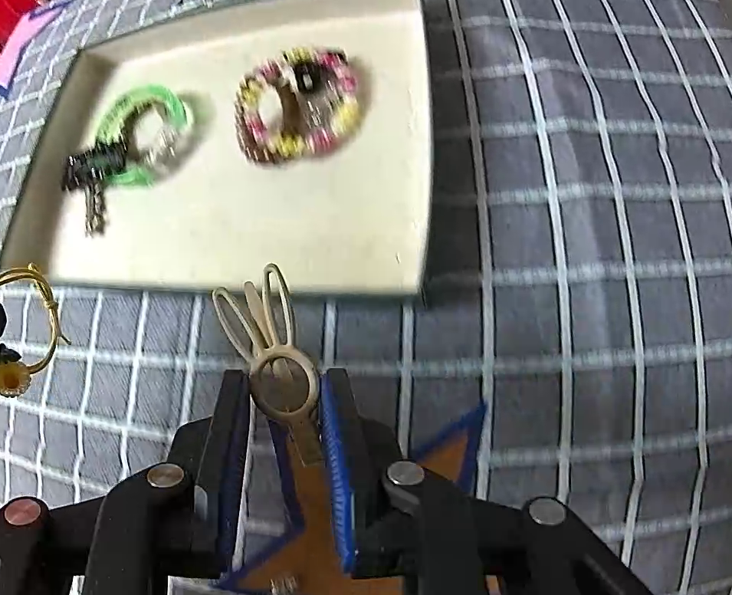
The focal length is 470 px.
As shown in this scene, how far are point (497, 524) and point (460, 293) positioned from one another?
0.17 m

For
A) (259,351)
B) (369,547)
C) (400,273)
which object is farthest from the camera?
(400,273)

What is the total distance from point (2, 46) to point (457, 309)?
127.9 centimetres

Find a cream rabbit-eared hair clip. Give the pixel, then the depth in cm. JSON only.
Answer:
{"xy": [270, 335], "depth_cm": 12.9}

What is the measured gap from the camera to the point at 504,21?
26.6cm

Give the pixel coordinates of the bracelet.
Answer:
[31,327]

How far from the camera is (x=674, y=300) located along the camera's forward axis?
0.21 metres

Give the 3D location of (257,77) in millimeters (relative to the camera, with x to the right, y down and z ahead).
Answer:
(-59, -127, 247)

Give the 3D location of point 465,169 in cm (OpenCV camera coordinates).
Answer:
(5.6, -6.8, 24.8)

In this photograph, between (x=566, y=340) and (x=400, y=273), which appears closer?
(x=566, y=340)

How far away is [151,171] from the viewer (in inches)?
11.00

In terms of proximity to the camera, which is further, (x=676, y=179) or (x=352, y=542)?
(x=676, y=179)

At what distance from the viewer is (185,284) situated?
9.92 inches

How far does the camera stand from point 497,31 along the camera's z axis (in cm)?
26.5

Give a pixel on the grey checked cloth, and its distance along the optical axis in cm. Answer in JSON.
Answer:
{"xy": [599, 281], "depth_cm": 21.8}

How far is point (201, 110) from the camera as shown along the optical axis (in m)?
0.29

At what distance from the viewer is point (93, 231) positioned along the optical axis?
0.28 m

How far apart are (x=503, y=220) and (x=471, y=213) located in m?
0.02

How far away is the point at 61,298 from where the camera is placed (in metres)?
0.28

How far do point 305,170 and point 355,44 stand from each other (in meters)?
0.10
